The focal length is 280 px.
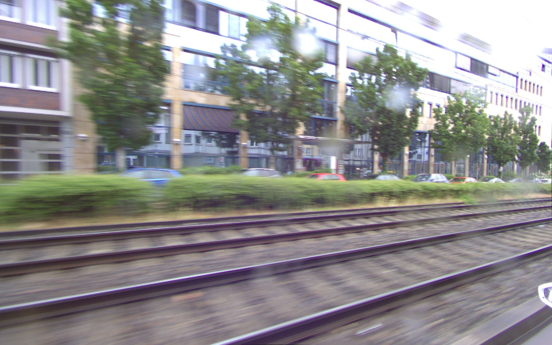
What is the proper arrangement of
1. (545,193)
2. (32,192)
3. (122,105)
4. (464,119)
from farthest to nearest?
(464,119) → (545,193) → (122,105) → (32,192)

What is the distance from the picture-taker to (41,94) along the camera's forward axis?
49.6ft

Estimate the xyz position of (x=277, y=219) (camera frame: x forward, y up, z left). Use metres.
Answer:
(7.95, -1.22, 0.02)

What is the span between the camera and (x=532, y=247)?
6342mm

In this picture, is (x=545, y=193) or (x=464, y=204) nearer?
(x=464, y=204)

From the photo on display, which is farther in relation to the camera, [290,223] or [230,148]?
[230,148]

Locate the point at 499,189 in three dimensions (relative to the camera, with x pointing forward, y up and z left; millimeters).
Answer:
(18357, -960, -14368)

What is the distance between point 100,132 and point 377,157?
20.7 meters

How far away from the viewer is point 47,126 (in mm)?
16879

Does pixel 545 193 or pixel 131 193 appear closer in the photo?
pixel 131 193

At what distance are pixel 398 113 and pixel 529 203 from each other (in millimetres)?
10961

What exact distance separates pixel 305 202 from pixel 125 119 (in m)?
11.2

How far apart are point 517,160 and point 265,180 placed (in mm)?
44719

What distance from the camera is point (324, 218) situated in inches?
338

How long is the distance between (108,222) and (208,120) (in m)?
14.0

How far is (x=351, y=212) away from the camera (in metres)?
9.22

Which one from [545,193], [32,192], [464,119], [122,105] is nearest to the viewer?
[32,192]

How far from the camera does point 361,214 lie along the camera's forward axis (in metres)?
9.47

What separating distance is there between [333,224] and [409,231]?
199 cm

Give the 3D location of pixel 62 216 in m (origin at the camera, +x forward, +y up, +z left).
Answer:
(6.58, -0.93, 5.01)

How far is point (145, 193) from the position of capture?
24.6ft

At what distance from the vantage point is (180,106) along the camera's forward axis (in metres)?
18.9

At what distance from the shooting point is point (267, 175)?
1006cm
